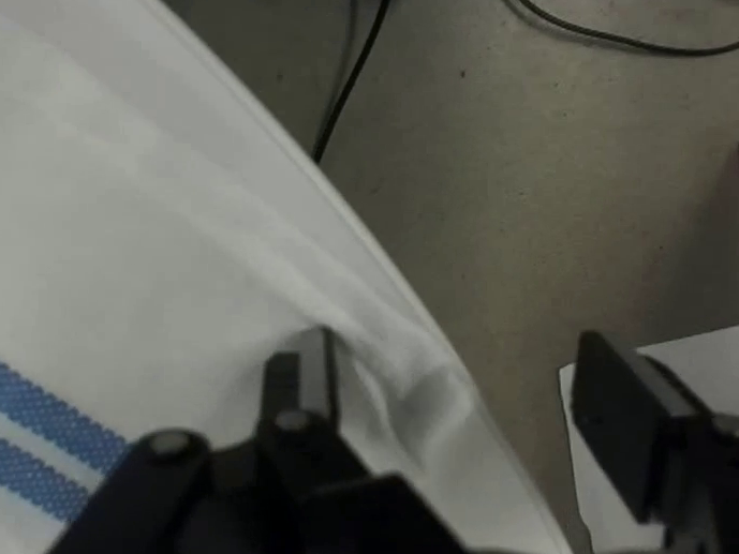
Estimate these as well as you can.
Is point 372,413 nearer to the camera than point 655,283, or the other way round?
point 372,413

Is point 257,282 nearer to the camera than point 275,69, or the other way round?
point 257,282

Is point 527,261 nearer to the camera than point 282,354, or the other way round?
point 282,354

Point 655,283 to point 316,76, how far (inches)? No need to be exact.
20 inches

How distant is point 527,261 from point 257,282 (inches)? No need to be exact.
34 inches

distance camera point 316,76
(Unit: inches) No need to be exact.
37 inches

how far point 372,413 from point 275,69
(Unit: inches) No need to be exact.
32 inches

